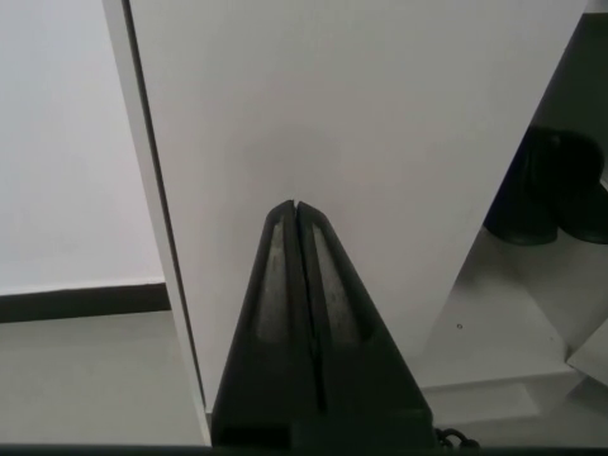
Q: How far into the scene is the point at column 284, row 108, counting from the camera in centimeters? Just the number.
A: 21.3
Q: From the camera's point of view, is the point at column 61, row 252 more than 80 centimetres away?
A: nope
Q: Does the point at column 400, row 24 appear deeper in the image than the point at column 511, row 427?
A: nope
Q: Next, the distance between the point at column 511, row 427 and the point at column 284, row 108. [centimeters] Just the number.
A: 59.6
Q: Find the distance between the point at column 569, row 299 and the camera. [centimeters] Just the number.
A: 54.1
